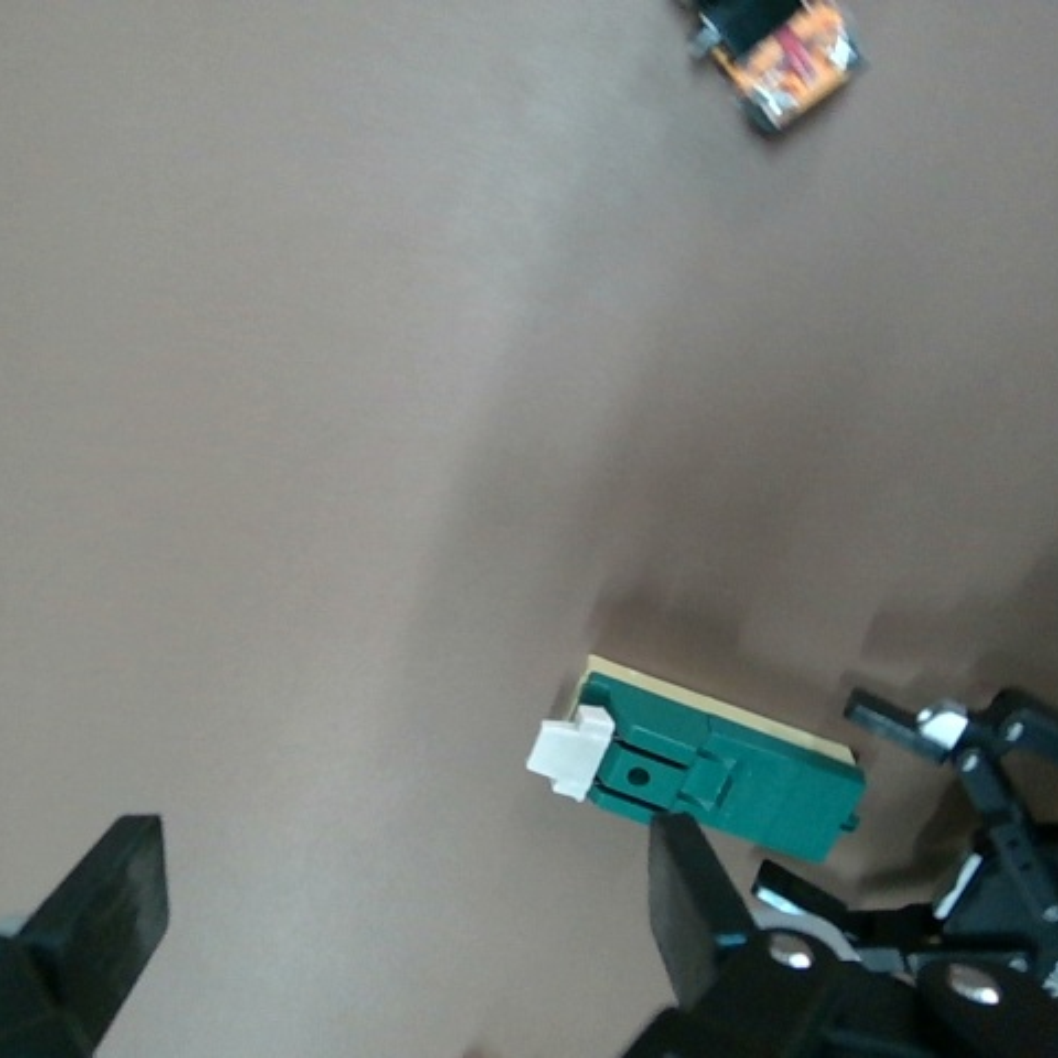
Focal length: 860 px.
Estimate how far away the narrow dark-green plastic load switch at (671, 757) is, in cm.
36.0
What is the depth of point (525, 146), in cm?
32.1
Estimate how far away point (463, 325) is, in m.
0.34
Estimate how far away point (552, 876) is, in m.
0.41
